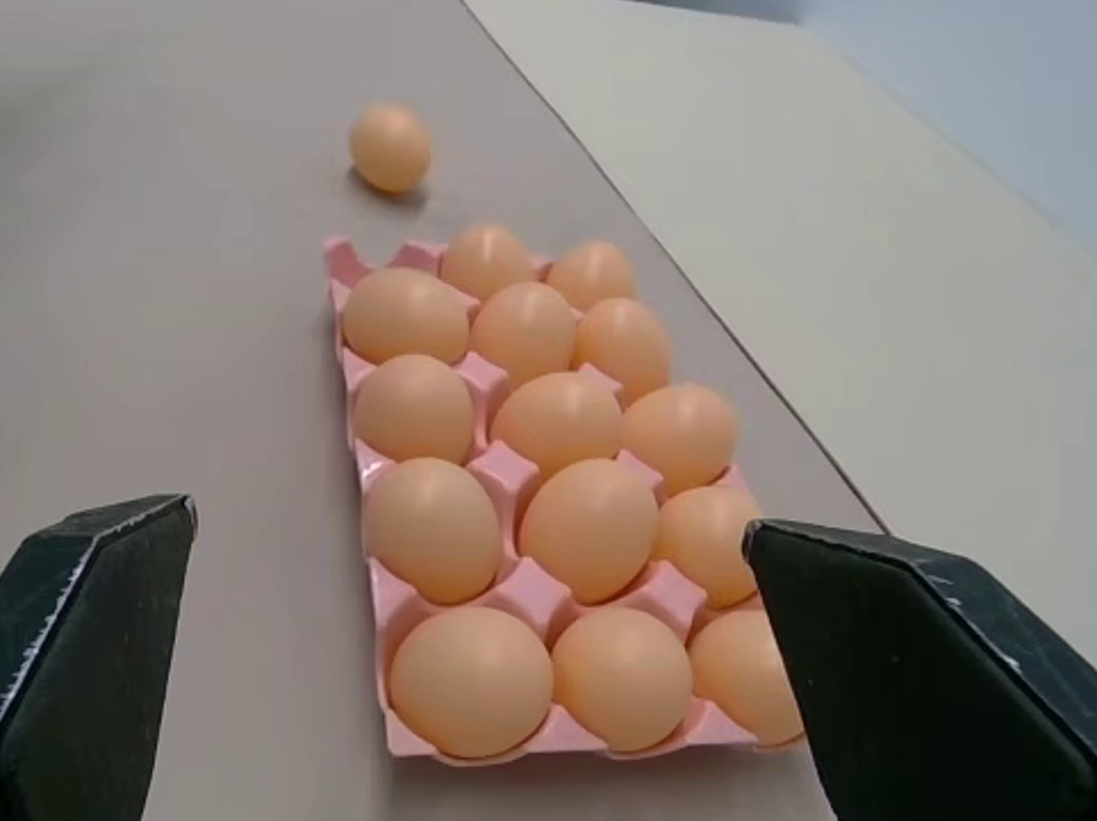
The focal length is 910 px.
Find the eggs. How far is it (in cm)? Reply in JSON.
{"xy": [472, 678], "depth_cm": 22.8}
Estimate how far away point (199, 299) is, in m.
0.372
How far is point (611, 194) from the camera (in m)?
0.533
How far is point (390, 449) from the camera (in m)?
0.288
